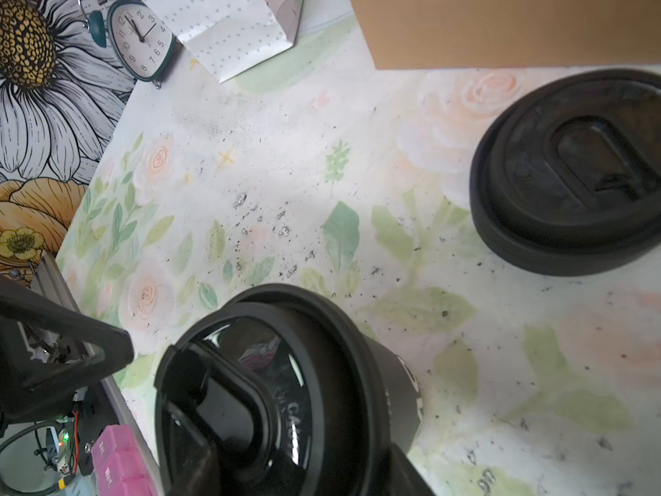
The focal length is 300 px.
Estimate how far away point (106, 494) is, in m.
0.29
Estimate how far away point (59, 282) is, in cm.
49.2
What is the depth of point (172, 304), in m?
0.33
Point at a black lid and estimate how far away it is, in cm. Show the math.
Pixel: (596, 164)
Edges: (538, 89), (646, 250)
Apparent span = sqrt((646 - 538)^2 + (250 - 89)^2) = 194 px
Actual span ≈ 8.3 cm
Distance from the camera = focal length * actual span / apparent span = 300 * 8.3 / 194 = 12.8 cm
